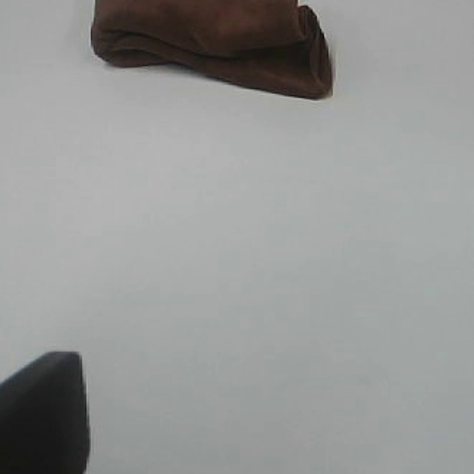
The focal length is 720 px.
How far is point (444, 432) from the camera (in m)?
0.358
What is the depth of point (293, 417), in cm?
36.0
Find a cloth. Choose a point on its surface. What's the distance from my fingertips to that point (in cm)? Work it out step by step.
Where the fingertips would meet: at (334, 398), depth: about 12.0 cm
Cloth: at (203, 16), depth: about 51.7 cm
Ahead = object depth - fingertip depth = 51.7 - 12.0 = 39.7 cm
Right of the fingertips: about -9.3 cm
Down from the fingertips: about -17.1 cm
Straight-line distance = sqrt(ahead^2 + right^2 + down^2) = sqrt(39.7^2 + (-9.3)^2 + (-17.1)^2) = 44.2 cm
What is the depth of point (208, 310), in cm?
39.7
